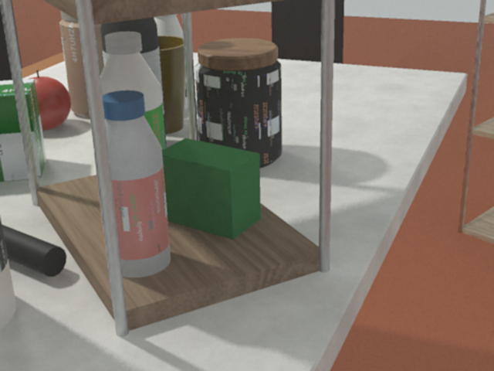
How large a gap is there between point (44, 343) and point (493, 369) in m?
1.36

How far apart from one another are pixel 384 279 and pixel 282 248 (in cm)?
146.9

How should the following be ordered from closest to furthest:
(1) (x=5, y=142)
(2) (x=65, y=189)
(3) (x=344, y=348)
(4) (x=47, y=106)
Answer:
1. (2) (x=65, y=189)
2. (1) (x=5, y=142)
3. (4) (x=47, y=106)
4. (3) (x=344, y=348)

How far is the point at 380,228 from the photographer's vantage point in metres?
0.65

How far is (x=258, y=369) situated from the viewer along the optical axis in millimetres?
477

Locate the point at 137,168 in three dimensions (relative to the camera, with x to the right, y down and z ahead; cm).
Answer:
(-7.6, -1.2, 52.0)

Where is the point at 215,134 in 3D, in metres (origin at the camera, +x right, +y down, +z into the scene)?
(-0.032, -0.052, 0.762)

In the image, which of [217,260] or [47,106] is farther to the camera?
[47,106]

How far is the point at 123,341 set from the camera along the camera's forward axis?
510 millimetres

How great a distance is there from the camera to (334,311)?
1.755 feet

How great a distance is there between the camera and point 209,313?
538 mm

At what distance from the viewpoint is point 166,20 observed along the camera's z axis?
92.3 centimetres

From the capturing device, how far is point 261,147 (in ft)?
2.51

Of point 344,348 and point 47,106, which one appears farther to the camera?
point 344,348

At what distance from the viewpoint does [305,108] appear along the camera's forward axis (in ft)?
3.15

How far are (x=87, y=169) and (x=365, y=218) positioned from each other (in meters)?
0.31

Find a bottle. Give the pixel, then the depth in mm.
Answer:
(137, 185), 524 mm

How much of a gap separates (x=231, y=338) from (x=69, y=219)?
211 mm
